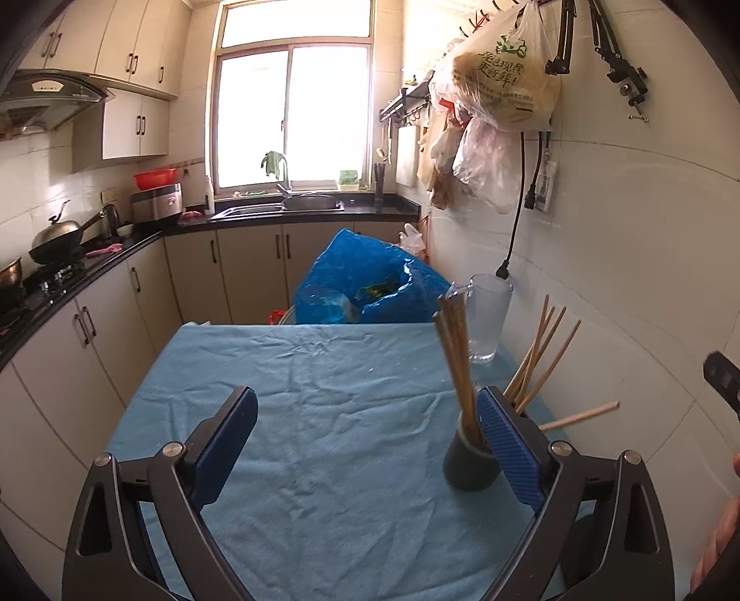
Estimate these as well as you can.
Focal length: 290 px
* **closer one (point <520, 239>, point <262, 210>):** point <520, 239>
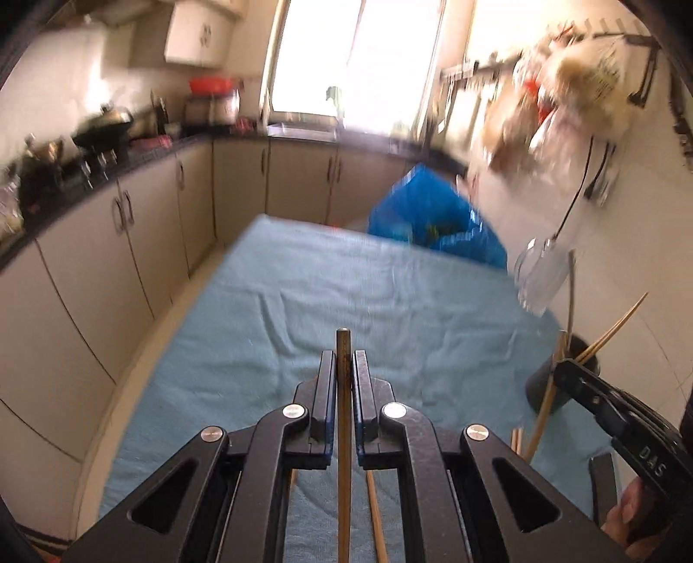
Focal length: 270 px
* **closer one (point <245, 284>, point <470, 128>):** point <245, 284>
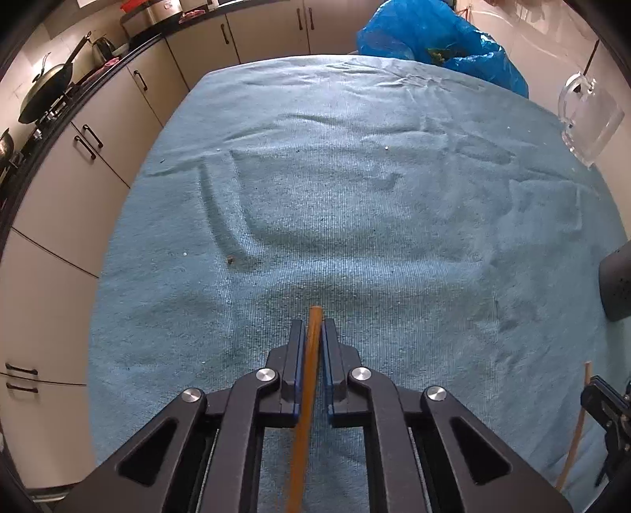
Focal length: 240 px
* **closer one (point <201, 401>, point <303, 328>):** point <201, 401>
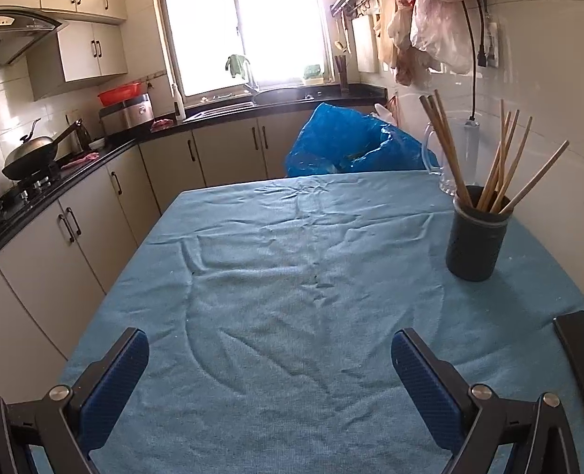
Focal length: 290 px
* **closer one (point <433, 247>, point <146, 76>):** point <433, 247>
